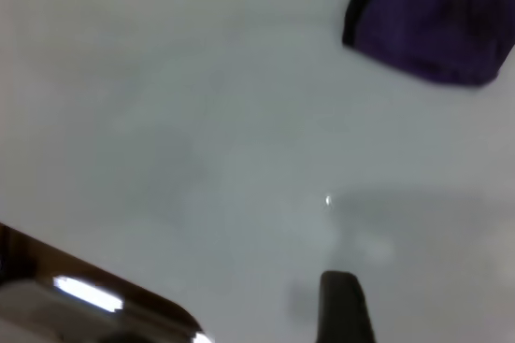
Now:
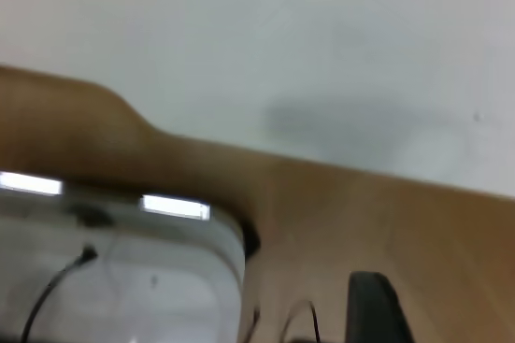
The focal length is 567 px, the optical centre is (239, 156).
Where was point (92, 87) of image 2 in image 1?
[164, 302]
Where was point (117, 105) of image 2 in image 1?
[183, 326]
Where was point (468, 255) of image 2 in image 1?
out of view
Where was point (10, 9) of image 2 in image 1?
[107, 209]
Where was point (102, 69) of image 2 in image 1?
[177, 287]
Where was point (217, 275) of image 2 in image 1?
out of view
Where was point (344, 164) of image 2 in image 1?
out of view
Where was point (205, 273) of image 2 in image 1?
out of view
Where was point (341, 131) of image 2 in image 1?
out of view
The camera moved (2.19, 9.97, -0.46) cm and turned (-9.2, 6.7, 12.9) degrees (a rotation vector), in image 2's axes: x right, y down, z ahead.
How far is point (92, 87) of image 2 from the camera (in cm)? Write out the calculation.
Same point in image 1: (164, 302)
Lens distortion: small
Without the rotation = (164, 302) rotated by (9.2, -6.7, -12.9) degrees = (123, 231)
Disparity in y = 231 - 87 = 144 px
Pixels from centre = 231 - 156 = 75 px
Depth = (focal length * move down - pixels from centre * move ahead) / disparity = (567 * 9.97 - 75 * (-0.46)) / 144 = (5652.99 - (-34.5)) / 144 = 5687.49 / 144 = 39.5 cm
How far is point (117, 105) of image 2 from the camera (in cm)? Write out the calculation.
Same point in image 1: (183, 326)
Lens distortion: small
Without the rotation = (183, 326) rotated by (9.2, -6.7, -12.9) degrees = (147, 248)
Disparity in y = 248 - 105 = 143 px
Pixels from centre = 248 - 156 = 92 px
Depth = (focal length * move down - pixels from centre * move ahead) / disparity = (567 * 9.97 - 92 * (-0.46)) / 143 = (5652.99 - (-42.32)) / 143 = 5695.31 / 143 = 39.8 cm
